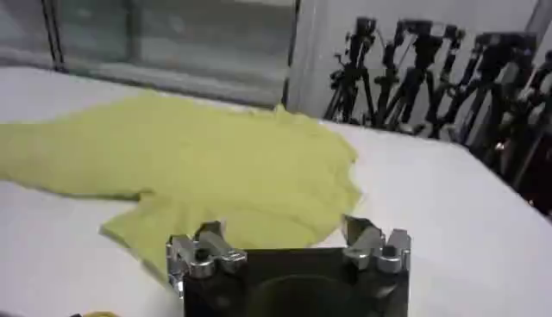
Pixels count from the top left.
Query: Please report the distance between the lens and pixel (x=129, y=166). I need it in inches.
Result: The depth is 13.4 inches.
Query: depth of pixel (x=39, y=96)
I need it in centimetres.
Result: Around 52.8 centimetres.
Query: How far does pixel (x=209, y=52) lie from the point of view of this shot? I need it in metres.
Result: That's 1.419 metres.
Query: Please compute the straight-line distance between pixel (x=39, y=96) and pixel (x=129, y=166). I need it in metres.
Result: Roughly 0.353 metres.
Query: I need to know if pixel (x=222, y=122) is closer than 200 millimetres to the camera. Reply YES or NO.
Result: NO
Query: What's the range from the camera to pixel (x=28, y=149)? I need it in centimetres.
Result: 35.2 centimetres or so.
